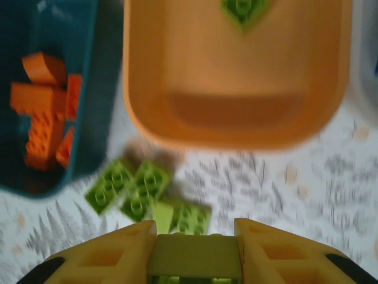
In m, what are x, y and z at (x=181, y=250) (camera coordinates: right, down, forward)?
(-0.003, 0.038, 0.081)

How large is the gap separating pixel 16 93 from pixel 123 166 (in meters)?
0.16

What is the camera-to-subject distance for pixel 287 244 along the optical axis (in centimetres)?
7.0

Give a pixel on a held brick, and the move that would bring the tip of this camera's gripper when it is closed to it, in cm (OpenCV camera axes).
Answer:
(195, 260), offset (0.0, 0.4, -1.7)

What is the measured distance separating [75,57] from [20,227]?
248 millimetres

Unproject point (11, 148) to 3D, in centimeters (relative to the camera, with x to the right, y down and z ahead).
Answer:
(-23.2, 0.8, 29.6)

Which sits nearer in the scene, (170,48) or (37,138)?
(170,48)

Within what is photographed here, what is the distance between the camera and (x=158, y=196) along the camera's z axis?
9.22 inches

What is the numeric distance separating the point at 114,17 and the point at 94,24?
4.4 cm

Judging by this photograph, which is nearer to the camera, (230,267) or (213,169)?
(230,267)

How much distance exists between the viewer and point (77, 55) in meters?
0.28

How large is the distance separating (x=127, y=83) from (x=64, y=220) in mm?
215

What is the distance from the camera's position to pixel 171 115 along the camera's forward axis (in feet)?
0.80

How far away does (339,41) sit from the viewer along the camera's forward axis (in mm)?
149

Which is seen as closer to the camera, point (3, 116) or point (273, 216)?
point (273, 216)

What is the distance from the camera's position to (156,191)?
0.24 metres

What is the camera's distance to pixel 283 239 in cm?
7.2

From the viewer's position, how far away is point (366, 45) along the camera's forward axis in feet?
0.63
